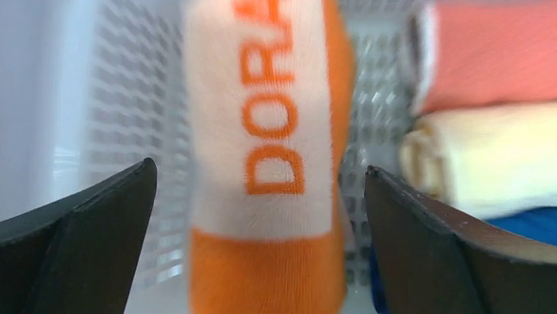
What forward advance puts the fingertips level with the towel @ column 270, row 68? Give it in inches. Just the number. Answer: 2.2
